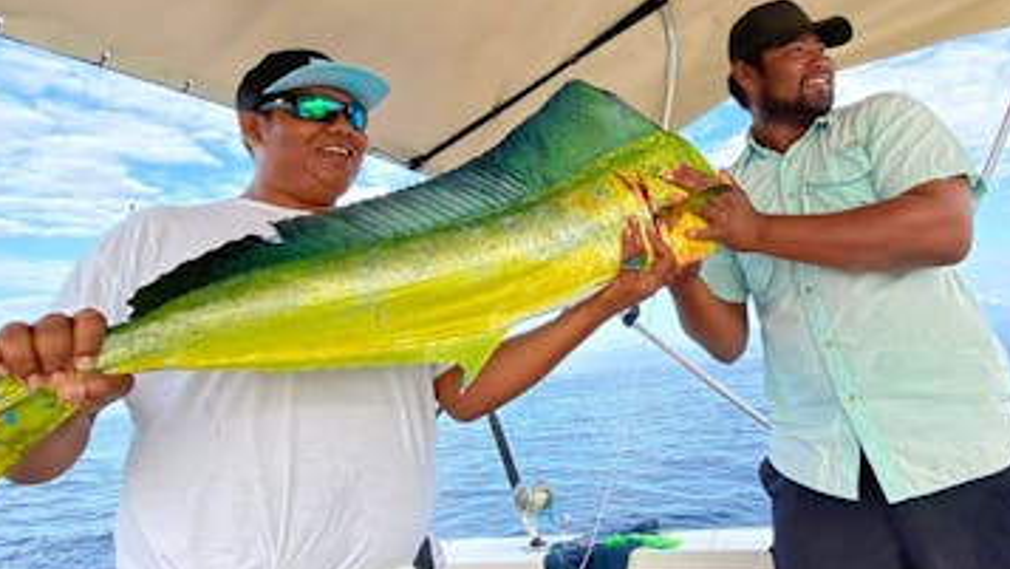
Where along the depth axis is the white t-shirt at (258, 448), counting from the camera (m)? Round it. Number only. 1.2
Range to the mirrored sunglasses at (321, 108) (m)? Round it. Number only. 1.4
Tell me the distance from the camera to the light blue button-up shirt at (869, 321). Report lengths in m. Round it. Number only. 1.5
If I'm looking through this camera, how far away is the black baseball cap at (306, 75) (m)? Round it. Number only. 1.4
